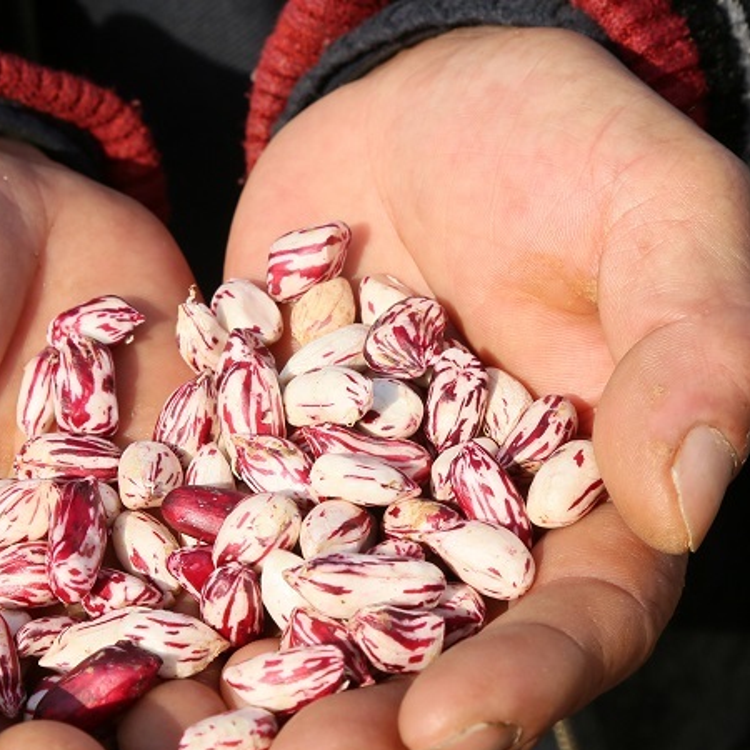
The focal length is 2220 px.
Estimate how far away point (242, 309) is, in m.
0.470
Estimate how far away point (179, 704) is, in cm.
39.7
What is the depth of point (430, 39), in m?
0.461
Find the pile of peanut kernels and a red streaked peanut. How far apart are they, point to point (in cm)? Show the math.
Pile of peanut kernels: pixel (259, 507), depth ~ 43.7 cm
Red streaked peanut: pixel (144, 634), depth ~ 41.1 cm
Offset across the image ~ 3.2 cm
Depth offset = 43.7 - 41.1 = 2.6 cm
Distance = sqrt(offset across the image**2 + depth offset**2) = sqrt(3.2**2 + 2.6**2) = 4.1 cm
